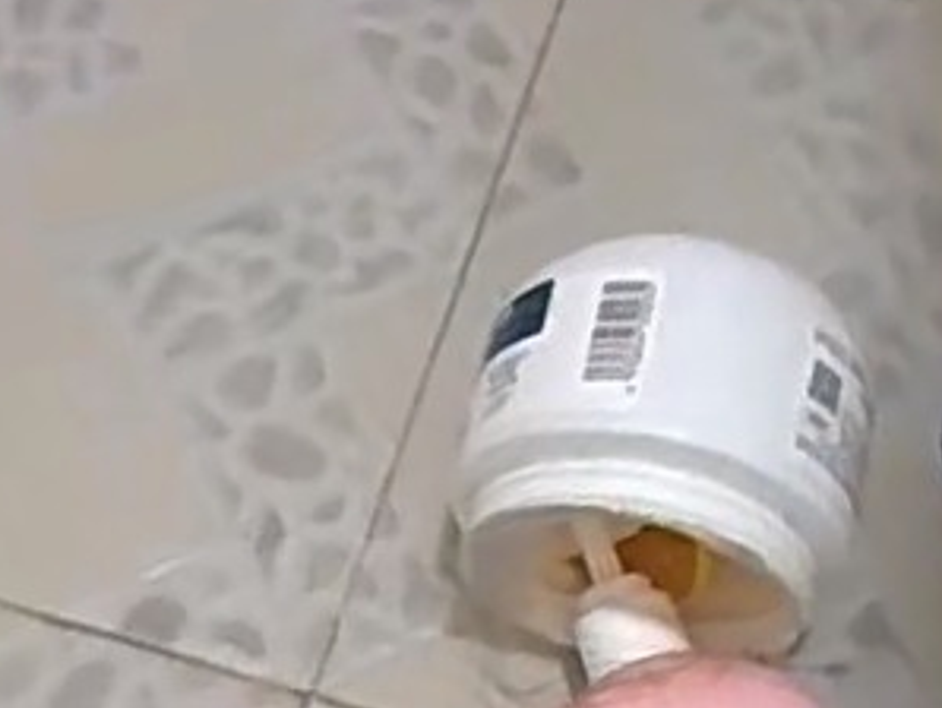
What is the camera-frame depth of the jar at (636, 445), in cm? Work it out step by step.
Opposite edges: (712, 239), (712, 650)
Real span parallel to the image plane: about 10.5 cm
Apparent span = 650 - 239 = 411 px
Focal length: about 1820 px
Distance from the camera = focal length * real span / apparent span = 1820 * 10.5 / 411 = 46.5 cm
